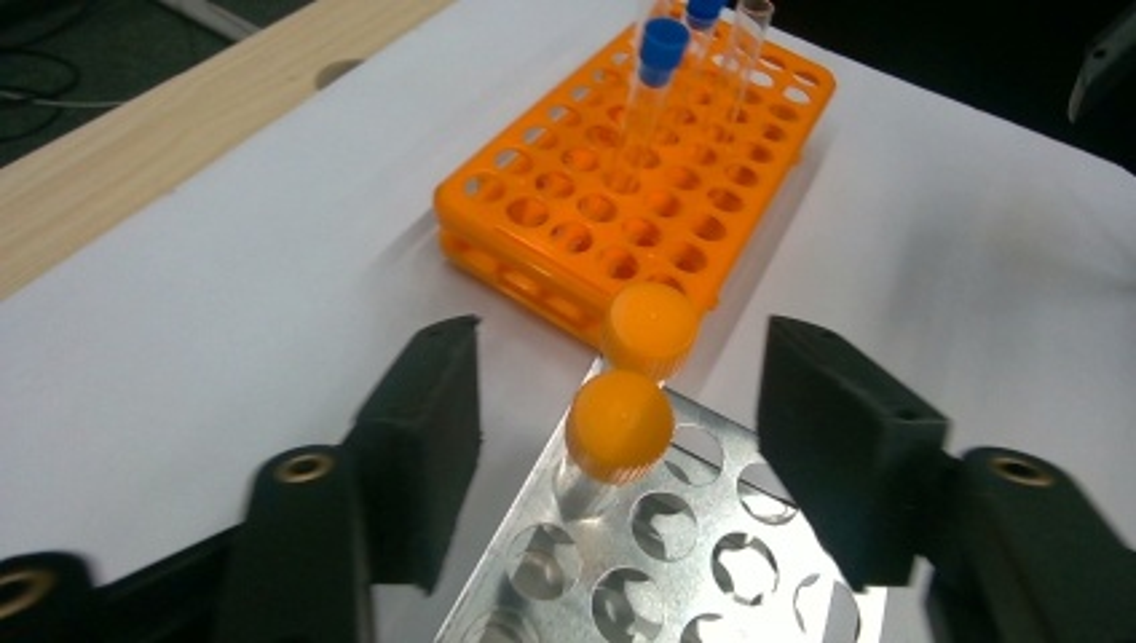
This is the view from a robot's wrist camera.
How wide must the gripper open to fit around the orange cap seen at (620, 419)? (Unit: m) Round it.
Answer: 0.02 m
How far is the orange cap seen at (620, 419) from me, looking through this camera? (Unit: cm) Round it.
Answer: 11 cm
